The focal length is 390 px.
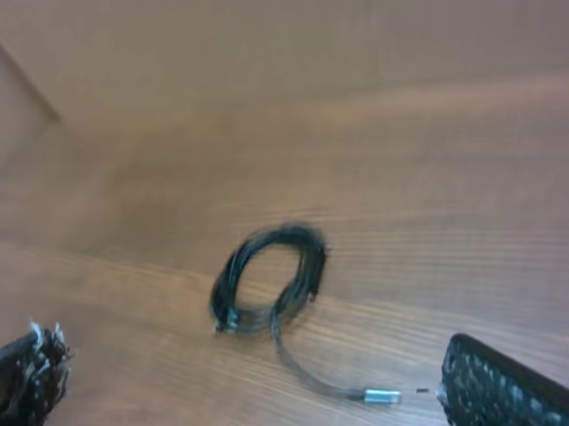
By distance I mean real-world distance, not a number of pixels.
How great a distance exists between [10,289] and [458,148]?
0.697m

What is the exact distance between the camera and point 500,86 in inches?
21.31

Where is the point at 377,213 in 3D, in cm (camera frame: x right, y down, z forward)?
(10.9, 0.1, 46.5)

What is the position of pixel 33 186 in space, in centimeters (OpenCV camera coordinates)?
(-54.5, -5.8, 79.7)

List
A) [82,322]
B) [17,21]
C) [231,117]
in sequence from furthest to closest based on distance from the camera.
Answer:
[17,21] > [231,117] > [82,322]

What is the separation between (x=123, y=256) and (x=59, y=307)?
0.112 m

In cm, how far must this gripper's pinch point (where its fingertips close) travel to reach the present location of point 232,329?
34.1

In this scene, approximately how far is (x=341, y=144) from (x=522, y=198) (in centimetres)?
23.7

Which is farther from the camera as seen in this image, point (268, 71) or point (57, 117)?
point (57, 117)

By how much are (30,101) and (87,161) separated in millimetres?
349

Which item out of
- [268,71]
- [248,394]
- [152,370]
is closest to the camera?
[248,394]

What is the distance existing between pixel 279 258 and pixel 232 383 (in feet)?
0.493

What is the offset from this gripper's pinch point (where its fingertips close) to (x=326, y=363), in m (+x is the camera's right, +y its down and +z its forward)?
(0.046, 0.109, 0.272)

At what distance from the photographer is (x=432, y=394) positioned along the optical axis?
0.326 m

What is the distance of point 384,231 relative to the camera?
0.445 meters

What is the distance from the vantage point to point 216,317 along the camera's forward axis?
0.432 meters

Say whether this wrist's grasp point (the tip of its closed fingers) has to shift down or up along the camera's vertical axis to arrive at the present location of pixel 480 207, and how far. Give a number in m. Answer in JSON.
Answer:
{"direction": "up", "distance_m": 0.040}

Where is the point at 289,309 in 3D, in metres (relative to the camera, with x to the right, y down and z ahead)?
(0.005, 0.104, 0.415)

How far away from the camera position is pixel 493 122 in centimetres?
50.2

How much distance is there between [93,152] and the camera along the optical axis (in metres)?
0.809

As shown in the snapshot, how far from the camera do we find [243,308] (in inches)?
17.11

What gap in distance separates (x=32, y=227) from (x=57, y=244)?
108 mm

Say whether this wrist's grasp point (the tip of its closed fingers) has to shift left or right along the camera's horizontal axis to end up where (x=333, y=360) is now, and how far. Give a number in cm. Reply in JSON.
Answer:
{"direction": "right", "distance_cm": 5.3}

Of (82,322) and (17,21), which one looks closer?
(82,322)

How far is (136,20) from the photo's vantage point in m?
0.669

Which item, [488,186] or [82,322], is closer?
[488,186]

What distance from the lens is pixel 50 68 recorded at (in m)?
0.837
